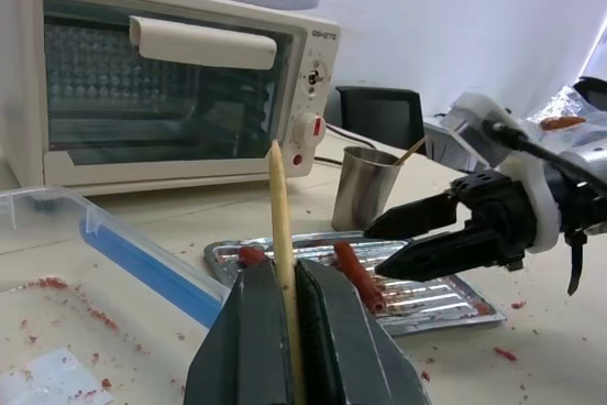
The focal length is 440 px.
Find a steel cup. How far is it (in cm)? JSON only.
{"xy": [364, 185], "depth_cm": 45.2}
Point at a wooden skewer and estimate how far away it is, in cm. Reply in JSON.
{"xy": [279, 201], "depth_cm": 12.1}
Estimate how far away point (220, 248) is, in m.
0.38
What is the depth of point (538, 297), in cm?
40.4
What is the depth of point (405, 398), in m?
0.06
